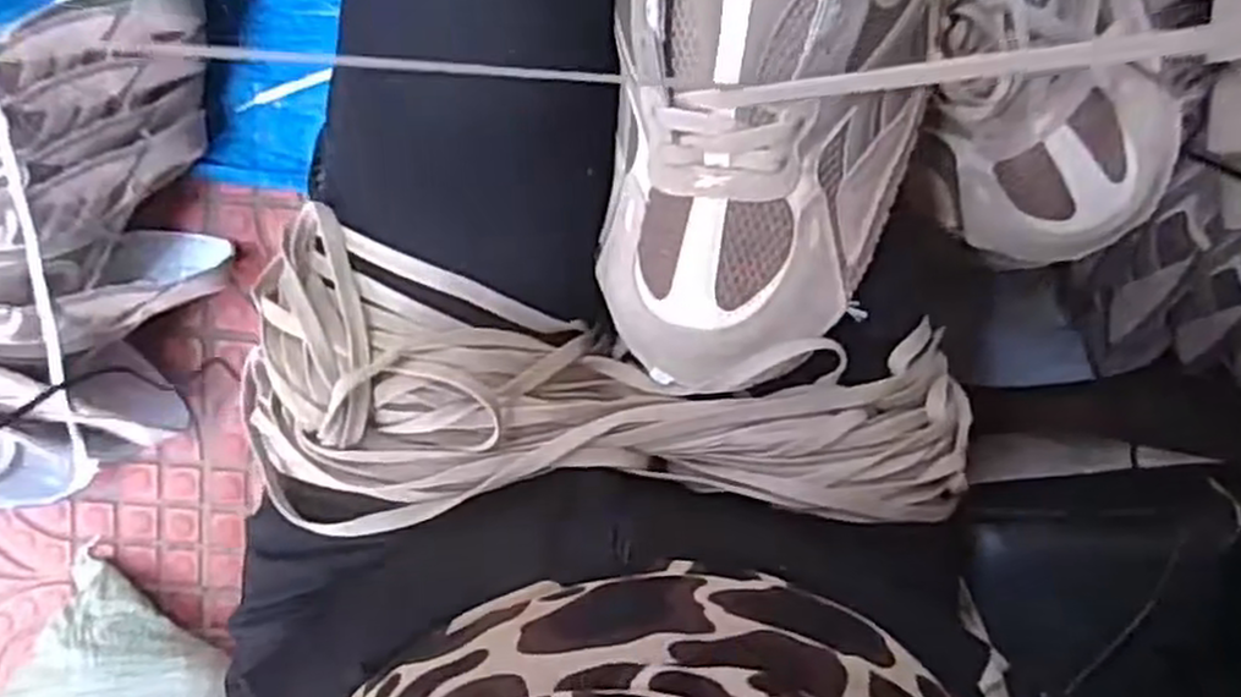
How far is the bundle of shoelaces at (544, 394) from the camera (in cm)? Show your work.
Opposite edges: (247, 356), (961, 493)
Physical span ≈ 30.7 cm
Apparent span = √((961 - 247)² + (493 - 356)²) = 727 px
Focal length ≈ 910 px
Distance from the camera = focal length × physical span / apparent span = 910 × 30.7 / 727 = 38.4 cm
